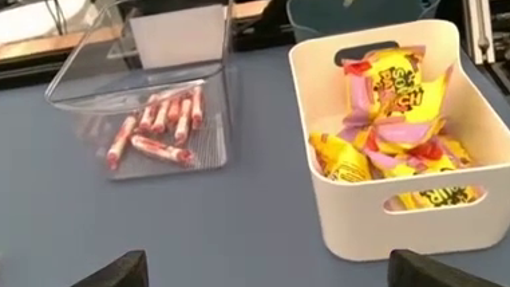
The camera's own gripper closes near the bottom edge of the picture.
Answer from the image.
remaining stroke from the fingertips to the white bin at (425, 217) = 5.8 inches
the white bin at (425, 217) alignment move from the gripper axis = Right 4.3 inches, then down 1.7 inches
